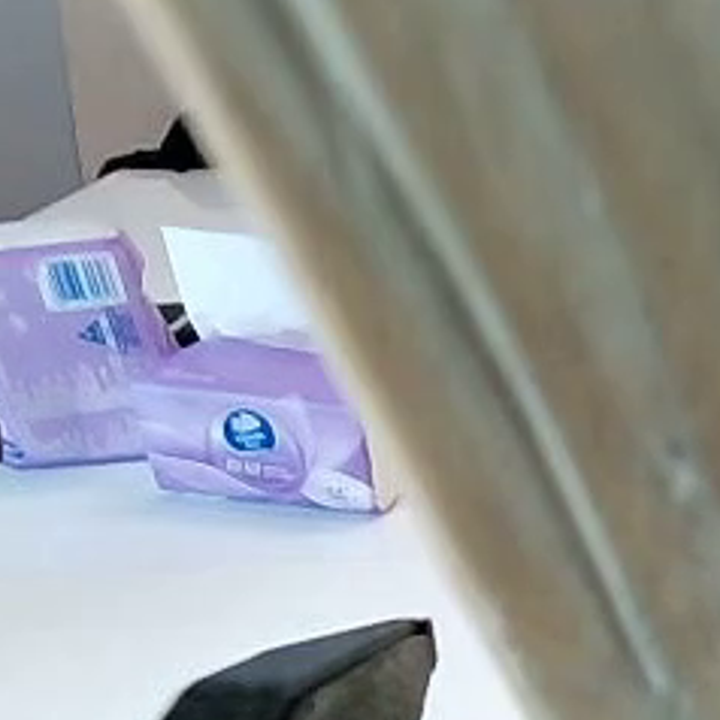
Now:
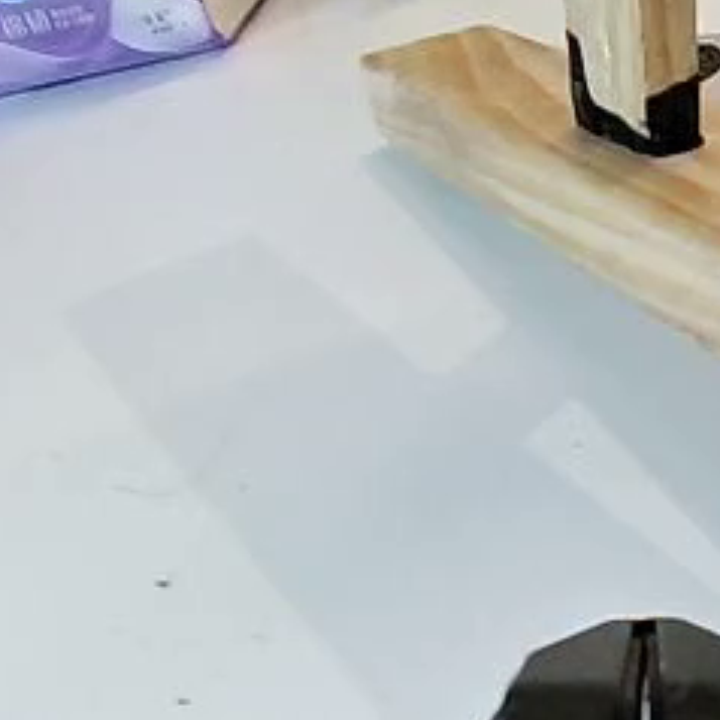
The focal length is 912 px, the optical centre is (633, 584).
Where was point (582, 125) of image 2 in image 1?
out of view
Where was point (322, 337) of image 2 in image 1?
out of view
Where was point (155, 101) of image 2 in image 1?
[310, 557]
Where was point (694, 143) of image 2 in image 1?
out of view
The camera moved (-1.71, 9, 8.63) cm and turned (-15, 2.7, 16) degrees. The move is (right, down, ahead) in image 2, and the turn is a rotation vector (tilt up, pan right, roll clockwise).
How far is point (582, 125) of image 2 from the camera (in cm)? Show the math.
In image 1: out of view, so can't triangulate
Depth by eye ≈ 18.6 cm
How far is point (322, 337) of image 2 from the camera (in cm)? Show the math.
In image 1: out of view, so can't triangulate
Depth by eye ≈ 19.0 cm
